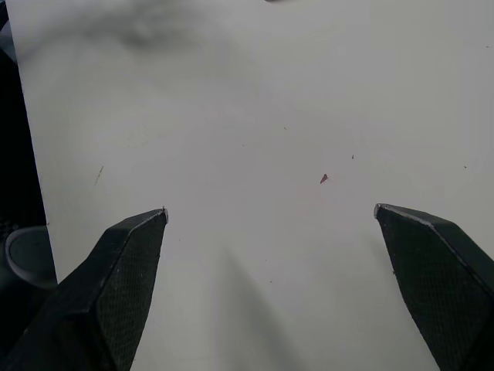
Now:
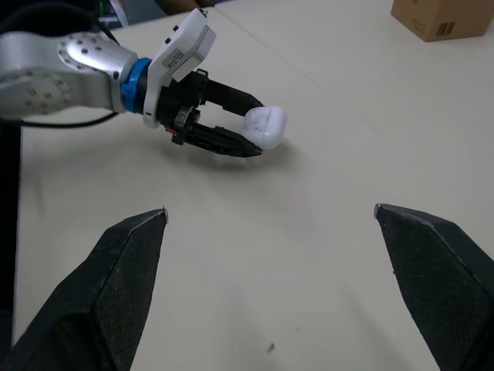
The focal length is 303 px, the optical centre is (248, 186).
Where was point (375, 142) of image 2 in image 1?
out of view
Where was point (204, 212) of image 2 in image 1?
[246, 67]
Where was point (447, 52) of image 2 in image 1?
out of view
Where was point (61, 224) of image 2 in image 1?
[90, 109]
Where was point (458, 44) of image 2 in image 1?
out of view
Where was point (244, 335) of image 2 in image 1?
[320, 166]
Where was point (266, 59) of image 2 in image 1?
out of view
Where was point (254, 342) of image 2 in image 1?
[334, 170]
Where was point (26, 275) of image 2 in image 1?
[67, 158]
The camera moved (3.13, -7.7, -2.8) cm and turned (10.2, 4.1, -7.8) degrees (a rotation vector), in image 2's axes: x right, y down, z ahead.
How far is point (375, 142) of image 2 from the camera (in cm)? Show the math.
Same point in image 1: out of view, so can't triangulate
Depth ~ 33.4 cm
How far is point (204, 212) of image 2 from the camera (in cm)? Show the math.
Same point in image 1: (246, 67)
Lens distortion: small
Without the rotation = (246, 67) rotated by (-10.2, -4.1, 7.8) degrees = (237, 125)
Shift in y = 125 - 212 = -87 px
Pixels from centre = 125 - 186 = -61 px
Depth = (focal length * move down - pixels from centre * move ahead) / shift = (303 * (-7.7) - (-61) * (-2.8)) / (-87) = (-2333.1 - 170.8) / (-87) = -2503.9 / (-87) = 28.8 cm
